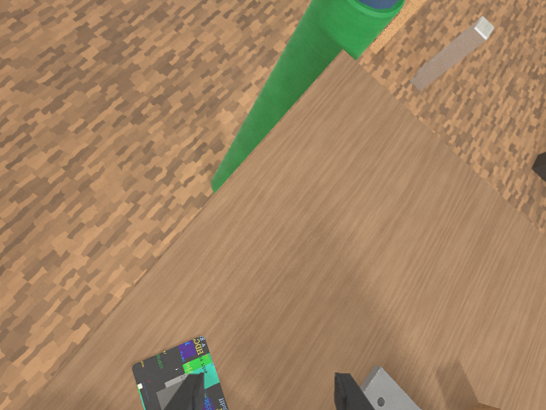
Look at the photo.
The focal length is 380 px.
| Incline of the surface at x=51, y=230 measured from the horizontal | 0° |
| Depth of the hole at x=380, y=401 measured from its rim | 4 mm |
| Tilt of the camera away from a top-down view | 23° |
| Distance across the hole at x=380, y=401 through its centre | 7 mm |
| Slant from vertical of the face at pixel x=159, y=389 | 90° |
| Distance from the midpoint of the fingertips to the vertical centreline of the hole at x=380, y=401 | 146 mm |
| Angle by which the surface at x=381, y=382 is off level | 0° |
